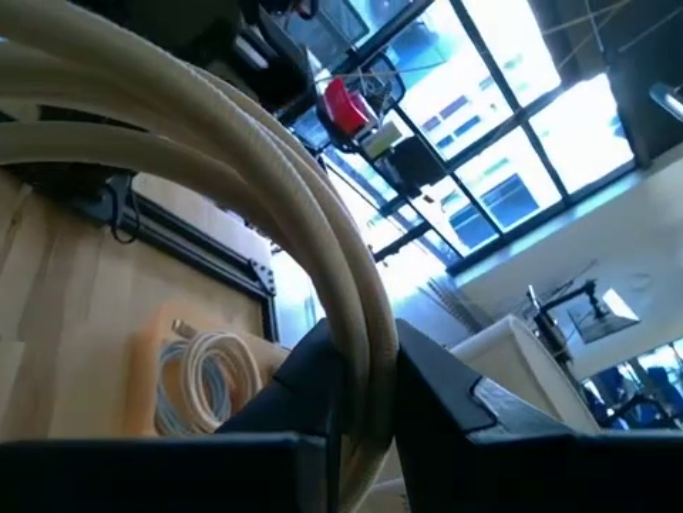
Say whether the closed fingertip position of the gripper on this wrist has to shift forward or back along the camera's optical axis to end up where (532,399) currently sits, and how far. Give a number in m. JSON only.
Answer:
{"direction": "forward", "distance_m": 0.223}

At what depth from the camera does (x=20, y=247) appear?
1.690 ft

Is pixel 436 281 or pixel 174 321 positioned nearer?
pixel 174 321

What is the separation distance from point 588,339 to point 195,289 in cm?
329.0

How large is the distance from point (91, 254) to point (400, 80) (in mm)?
3060

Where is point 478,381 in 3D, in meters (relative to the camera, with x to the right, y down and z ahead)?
(0.022, 0.020, 0.074)

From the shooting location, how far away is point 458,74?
4045mm

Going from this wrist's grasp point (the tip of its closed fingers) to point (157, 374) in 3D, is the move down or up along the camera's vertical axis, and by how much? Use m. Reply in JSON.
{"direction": "down", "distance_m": 0.111}

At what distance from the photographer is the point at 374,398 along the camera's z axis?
8.8cm

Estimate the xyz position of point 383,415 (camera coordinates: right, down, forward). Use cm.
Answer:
(0.8, 3.1, 8.9)

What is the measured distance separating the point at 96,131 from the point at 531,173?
5.310 meters

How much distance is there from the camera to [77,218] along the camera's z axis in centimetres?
60.7

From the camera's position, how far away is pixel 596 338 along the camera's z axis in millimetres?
3277

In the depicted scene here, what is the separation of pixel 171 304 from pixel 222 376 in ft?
0.418

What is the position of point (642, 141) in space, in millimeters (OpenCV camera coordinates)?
(2919, -1113, 4541)

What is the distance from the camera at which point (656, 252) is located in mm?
5151

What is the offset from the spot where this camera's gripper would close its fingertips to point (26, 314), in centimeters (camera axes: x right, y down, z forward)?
(-34.7, 4.4, 37.1)

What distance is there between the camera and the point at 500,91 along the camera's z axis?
13.751 feet

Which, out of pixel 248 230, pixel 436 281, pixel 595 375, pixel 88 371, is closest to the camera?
pixel 88 371

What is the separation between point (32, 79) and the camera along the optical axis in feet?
0.251

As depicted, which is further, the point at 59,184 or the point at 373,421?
the point at 59,184

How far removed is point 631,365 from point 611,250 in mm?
1458

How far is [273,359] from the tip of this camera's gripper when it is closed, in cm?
64.2

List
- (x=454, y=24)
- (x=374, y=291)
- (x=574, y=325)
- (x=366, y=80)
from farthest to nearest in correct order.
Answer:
(x=454, y=24)
(x=574, y=325)
(x=366, y=80)
(x=374, y=291)

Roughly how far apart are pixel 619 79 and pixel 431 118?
1.644 metres

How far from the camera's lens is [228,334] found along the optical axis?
62.3cm

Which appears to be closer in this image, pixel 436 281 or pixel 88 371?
pixel 88 371
